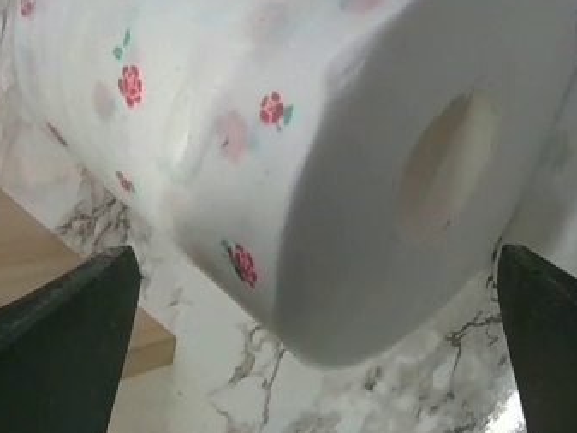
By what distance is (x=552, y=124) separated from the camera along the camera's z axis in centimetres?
18.4

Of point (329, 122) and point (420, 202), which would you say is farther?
point (420, 202)

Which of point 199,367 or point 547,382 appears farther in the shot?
point 199,367

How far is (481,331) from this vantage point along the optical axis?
0.692 feet

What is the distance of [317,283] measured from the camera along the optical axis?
5.31 inches

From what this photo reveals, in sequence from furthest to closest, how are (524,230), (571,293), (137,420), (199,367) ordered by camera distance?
(137,420) → (199,367) → (524,230) → (571,293)

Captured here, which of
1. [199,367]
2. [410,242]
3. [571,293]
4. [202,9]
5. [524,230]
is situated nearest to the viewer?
[571,293]

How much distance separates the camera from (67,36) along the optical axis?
164mm

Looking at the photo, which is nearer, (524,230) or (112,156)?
(112,156)

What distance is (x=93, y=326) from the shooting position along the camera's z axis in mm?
128

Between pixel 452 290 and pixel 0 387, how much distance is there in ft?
0.434

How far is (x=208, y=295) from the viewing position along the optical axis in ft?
1.006

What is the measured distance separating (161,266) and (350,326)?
0.189 metres

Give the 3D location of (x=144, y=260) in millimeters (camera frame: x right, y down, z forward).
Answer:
(-70, 21, 338)

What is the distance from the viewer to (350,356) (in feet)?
0.535

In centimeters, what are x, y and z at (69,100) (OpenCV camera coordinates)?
(-5.4, -2.9, 16.8)

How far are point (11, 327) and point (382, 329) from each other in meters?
0.093

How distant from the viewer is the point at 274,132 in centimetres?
11.9

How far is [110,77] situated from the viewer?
15.3 cm

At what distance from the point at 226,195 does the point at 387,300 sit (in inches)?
2.11

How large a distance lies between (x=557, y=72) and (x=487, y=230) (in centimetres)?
4.8

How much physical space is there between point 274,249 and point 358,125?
2.7 centimetres

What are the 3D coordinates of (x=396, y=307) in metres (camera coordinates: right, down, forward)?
(0.027, 0.023, 0.169)
